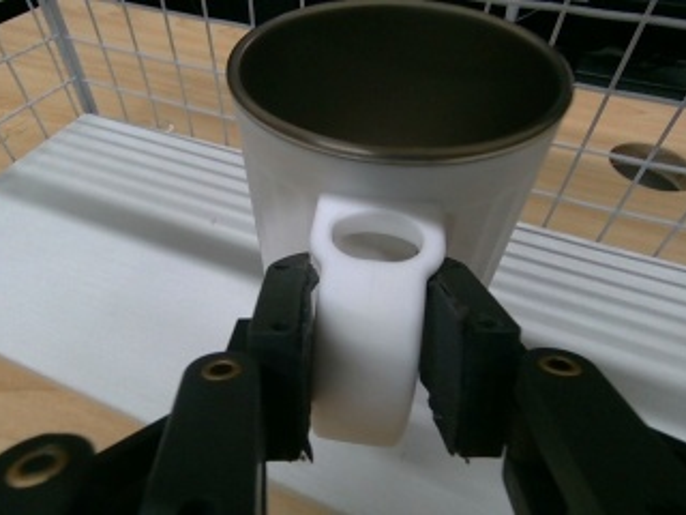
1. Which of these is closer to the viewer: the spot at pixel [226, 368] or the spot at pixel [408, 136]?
the spot at pixel [226, 368]
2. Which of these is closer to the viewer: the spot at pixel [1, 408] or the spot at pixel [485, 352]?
the spot at pixel [485, 352]
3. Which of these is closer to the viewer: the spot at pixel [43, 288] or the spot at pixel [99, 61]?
the spot at pixel [43, 288]
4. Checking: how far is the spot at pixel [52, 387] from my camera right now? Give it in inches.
7 in
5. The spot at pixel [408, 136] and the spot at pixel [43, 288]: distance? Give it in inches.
7 in
